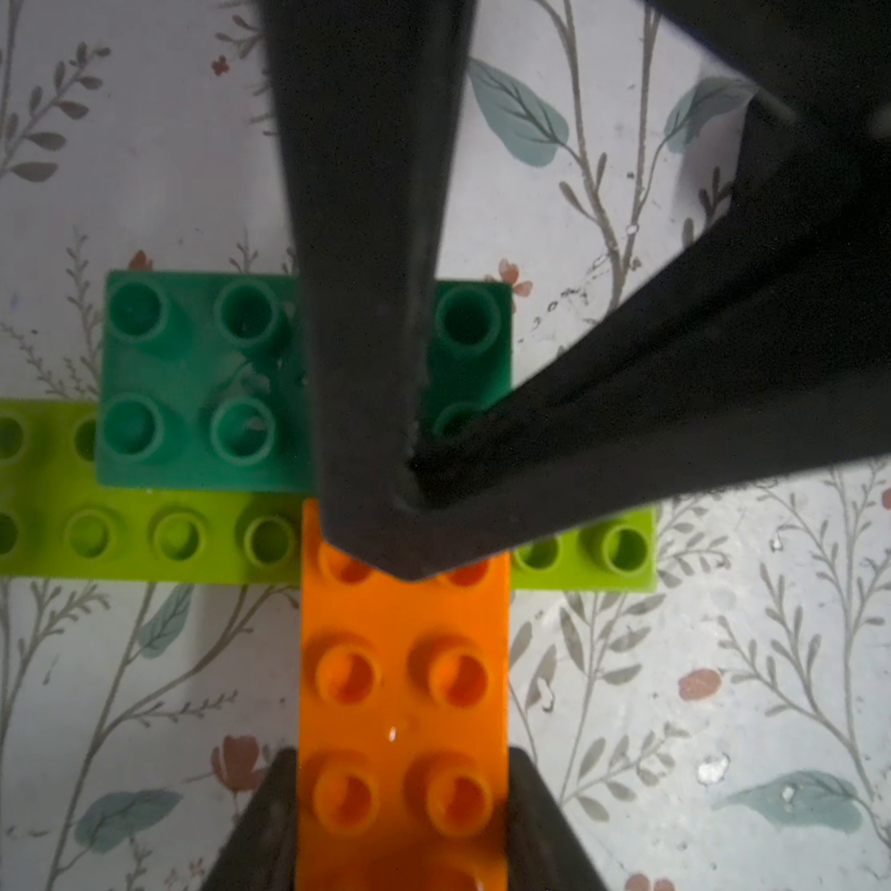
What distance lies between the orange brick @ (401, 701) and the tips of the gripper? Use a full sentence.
From the end effector fingertips to the orange brick @ (401, 701) it is 26 millimeters.

